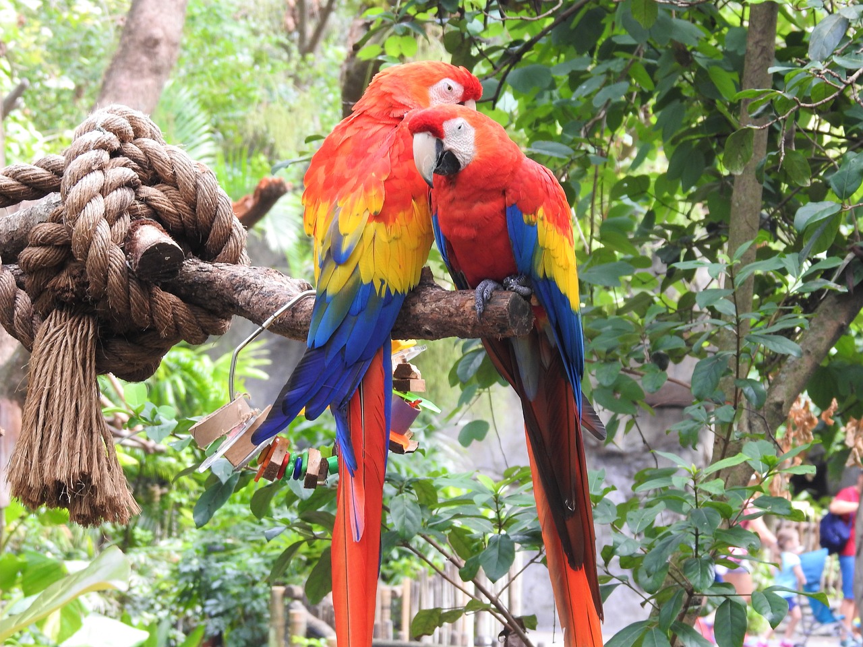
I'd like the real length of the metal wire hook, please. My estimate is 0.2 metres.
